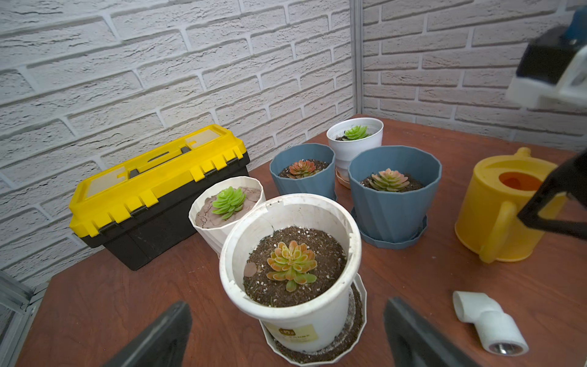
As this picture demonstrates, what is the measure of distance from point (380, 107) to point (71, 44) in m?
0.923

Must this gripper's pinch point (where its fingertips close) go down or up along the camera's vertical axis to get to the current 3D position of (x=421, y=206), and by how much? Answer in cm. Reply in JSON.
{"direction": "up", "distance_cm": 2.6}

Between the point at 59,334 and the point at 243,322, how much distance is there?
369mm

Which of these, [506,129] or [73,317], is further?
[506,129]

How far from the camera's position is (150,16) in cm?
46.8

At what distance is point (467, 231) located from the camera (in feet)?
1.075

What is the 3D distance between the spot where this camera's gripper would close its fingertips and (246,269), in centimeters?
19.7

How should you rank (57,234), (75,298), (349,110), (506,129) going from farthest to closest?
(349,110) > (506,129) > (57,234) > (75,298)

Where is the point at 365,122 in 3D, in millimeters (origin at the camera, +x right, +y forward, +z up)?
(197, 533, 163)

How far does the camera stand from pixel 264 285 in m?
0.252

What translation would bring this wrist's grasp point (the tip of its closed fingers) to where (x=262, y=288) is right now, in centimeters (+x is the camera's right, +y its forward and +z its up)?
(-3.3, 15.4, -6.2)

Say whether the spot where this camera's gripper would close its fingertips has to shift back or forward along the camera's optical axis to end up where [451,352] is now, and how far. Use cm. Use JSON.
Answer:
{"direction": "back", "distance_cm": 3.3}

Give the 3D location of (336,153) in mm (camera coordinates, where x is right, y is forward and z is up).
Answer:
(115, 497, 80)

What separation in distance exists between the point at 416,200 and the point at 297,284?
20.1 cm

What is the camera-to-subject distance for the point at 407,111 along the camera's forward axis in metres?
0.765

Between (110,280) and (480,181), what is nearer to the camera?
(480,181)

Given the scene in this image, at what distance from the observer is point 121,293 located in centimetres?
42.4

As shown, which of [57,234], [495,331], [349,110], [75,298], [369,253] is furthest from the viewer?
[349,110]

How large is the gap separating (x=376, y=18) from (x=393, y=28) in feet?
0.255

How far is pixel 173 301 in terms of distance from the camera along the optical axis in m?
0.380

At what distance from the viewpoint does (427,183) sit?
1.129 ft

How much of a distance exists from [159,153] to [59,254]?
36.6 centimetres

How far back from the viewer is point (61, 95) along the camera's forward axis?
0.440 m

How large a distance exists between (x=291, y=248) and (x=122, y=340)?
337 mm

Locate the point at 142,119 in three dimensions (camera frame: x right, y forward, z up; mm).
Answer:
(-377, 531, 169)

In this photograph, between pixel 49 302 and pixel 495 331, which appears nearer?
pixel 495 331

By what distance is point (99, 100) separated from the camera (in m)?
0.475
